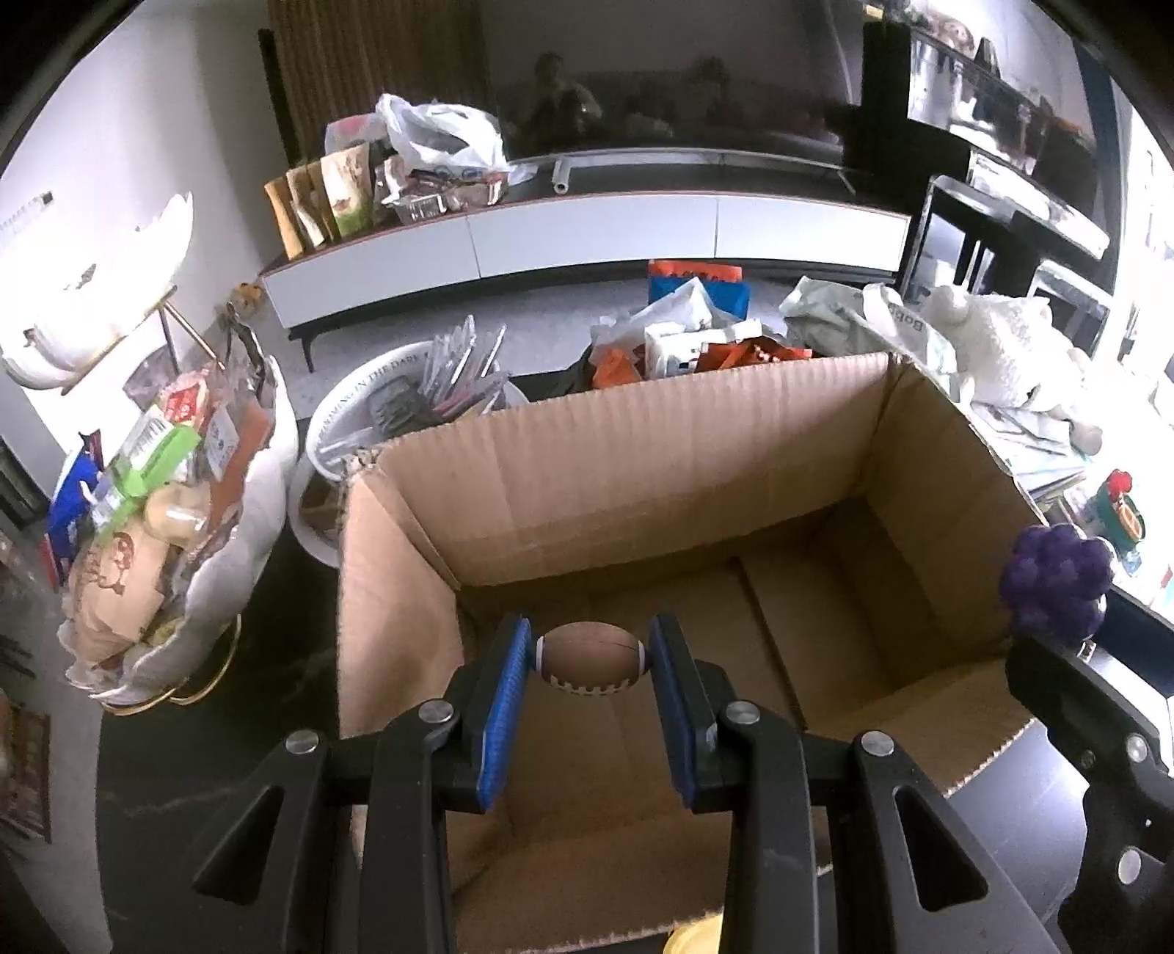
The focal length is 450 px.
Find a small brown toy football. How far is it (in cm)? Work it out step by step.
Location: (577, 657)
Opposite edges: (590, 621), (590, 694)
Apparent size = 694 − 621 = 73 px
Real size ≈ 1.9 cm
Depth = focal length × real size / apparent size = 450 × 1.9 / 73 = 11.7 cm
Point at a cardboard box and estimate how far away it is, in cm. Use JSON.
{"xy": [825, 525], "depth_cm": 25.4}
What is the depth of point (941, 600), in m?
0.158
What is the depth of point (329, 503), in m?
0.265
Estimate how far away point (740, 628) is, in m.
0.239
